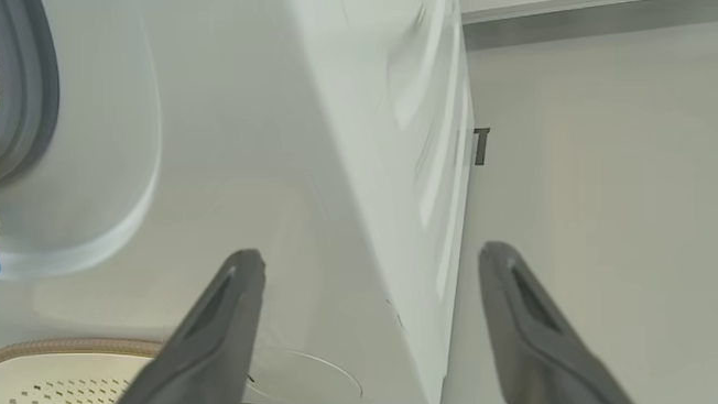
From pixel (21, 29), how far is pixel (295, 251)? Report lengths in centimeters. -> around 18.3cm
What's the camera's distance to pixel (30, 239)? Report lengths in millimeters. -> around 410mm
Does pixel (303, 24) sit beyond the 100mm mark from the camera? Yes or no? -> yes
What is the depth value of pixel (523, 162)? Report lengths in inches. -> around 26.4in
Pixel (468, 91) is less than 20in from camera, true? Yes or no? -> no
